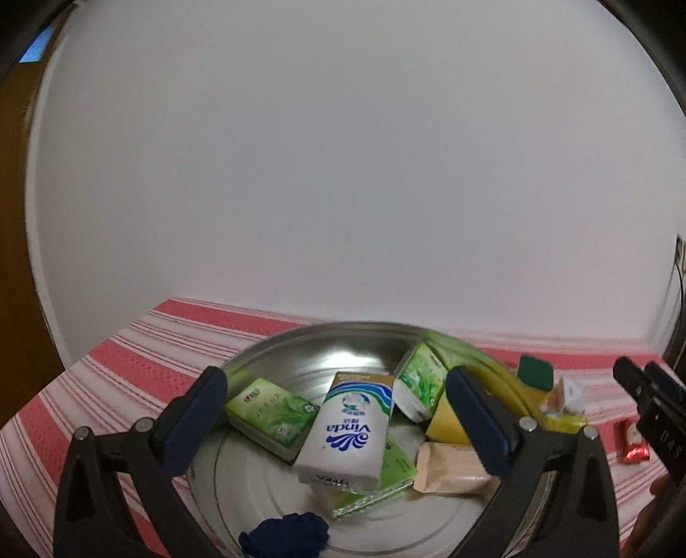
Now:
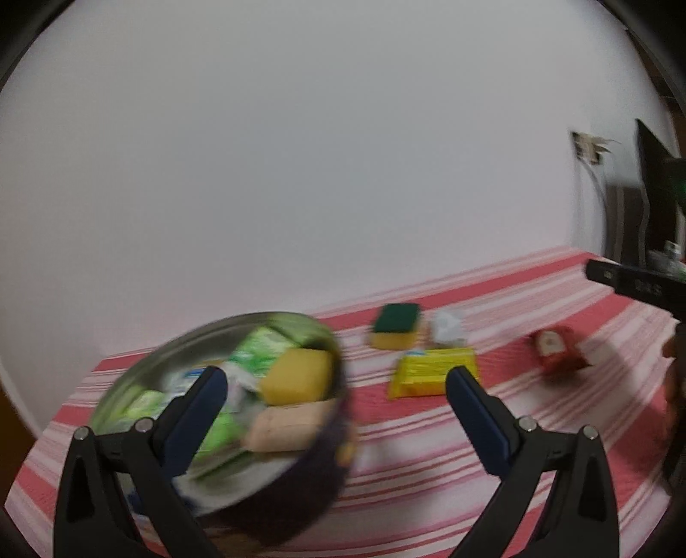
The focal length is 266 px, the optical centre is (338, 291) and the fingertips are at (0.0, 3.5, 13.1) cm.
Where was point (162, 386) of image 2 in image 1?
[279, 374]
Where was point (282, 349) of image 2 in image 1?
[442, 376]
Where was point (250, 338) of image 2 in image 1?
[417, 356]
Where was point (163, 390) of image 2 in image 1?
[280, 379]
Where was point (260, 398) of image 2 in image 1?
[420, 429]
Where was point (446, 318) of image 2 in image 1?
[570, 385]
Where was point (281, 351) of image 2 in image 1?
[441, 378]
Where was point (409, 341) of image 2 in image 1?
[543, 398]
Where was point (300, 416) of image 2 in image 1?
[475, 460]
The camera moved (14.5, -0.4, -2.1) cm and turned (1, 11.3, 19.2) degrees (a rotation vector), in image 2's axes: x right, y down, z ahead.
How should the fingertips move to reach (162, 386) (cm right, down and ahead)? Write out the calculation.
In image 1: (279, 374)
Lens distortion: too large to triangulate
Depth ≈ 25.1 cm
Right of the camera ≈ -21.1 cm
Down from the camera ≈ 11.3 cm
From the fingertips = (right, down, depth) - fingertips = (-21.1, 11.3, 25.1) - (0.0, 3.5, 13.1) = (-21.1, 7.8, 12.0) cm
Is that point where the fingertips would close? no
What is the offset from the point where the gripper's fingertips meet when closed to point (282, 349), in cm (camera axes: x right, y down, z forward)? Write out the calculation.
In image 1: (442, 376)
Lens distortion: too large to triangulate
Depth ≈ 26.0 cm
Right of the camera ≈ -5.6 cm
Down from the camera ≈ 5.9 cm
From the fingertips = (right, down, depth) - fingertips = (-5.6, 5.9, 26.0) - (0.0, 3.5, 13.1) = (-5.6, 2.4, 12.9) cm
Is that point where the fingertips would close? no
